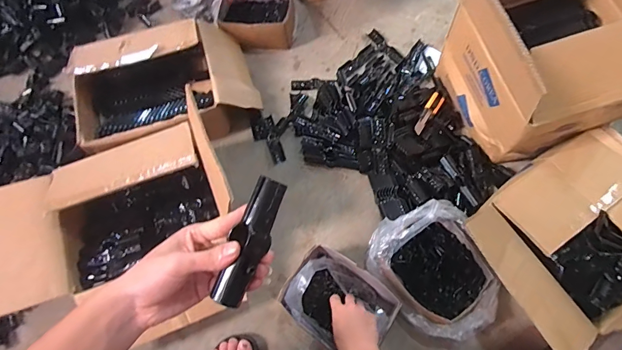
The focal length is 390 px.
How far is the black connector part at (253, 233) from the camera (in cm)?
38.7
